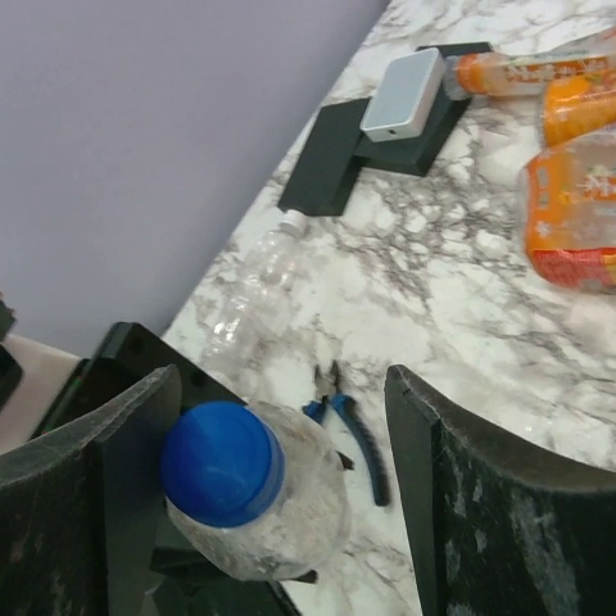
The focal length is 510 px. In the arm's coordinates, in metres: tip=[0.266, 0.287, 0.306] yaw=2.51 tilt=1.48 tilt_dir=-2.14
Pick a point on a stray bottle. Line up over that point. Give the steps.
Stray bottle: at (615, 198)
Where the gripper would land: (550, 526)
Error right in the picture ≈ 0.115 m
Error up in the picture ≈ 0.199 m
Picture right, in the arm's axes = (cos(yaw), sin(yaw)) = (cos(2.51), sin(2.51)) = (-0.807, 0.590)
Picture up, in the arm's axes = (-sin(yaw), cos(yaw)) = (-0.590, -0.807)
Move = error right × picture right + error up × picture up = 0.115 × (-0.807, 0.590) + 0.199 × (-0.590, -0.807) = (-0.210, -0.093) m
New position = tip + move = (0.266, 0.287) + (-0.210, -0.093) = (0.056, 0.194) m
Distance to move = √((-0.210)² + (-0.093)²) = 0.230 m
Lined up before the move (within 0.02 m)? 0.230 ≥ 0.02, so no
